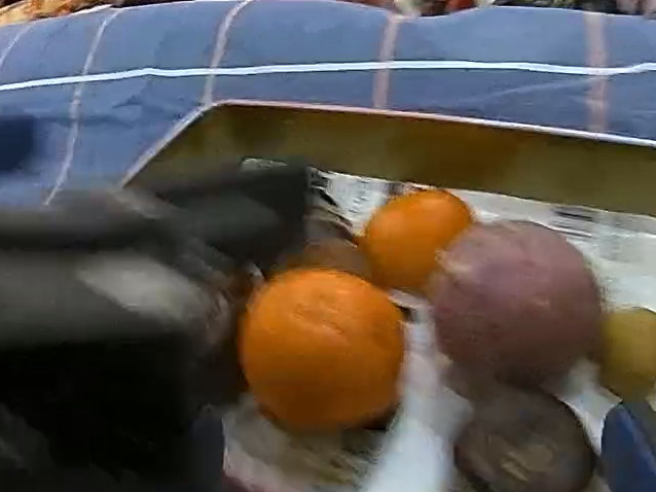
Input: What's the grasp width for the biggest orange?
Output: Something like 4.6 centimetres.
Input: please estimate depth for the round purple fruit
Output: The round purple fruit sits about 15.8 centimetres away.
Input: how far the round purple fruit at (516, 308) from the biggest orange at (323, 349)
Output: I'd say 5.0 centimetres.
